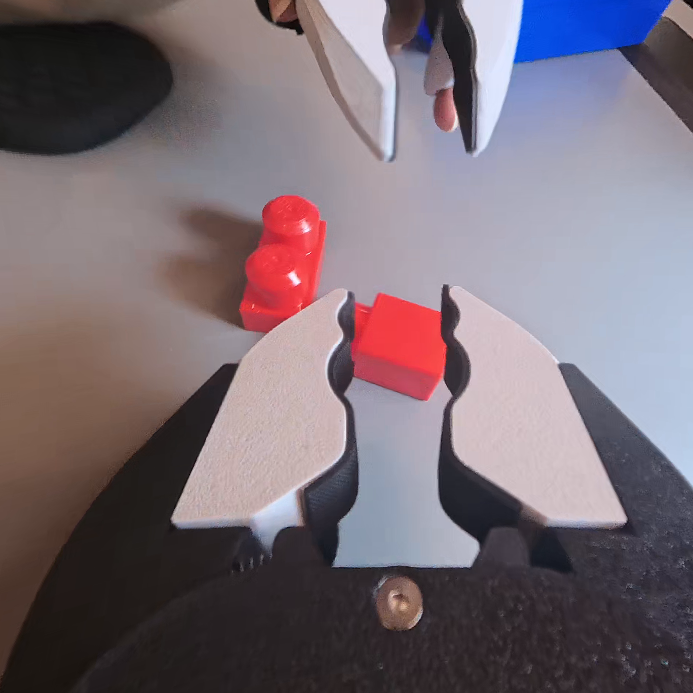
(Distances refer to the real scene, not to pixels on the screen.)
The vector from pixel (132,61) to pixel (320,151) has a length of 13cm.
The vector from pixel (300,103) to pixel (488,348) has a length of 28cm.
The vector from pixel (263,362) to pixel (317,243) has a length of 12cm.
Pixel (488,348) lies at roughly 10cm from the camera.
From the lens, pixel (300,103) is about 29cm away.
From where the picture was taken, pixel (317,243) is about 20cm away.
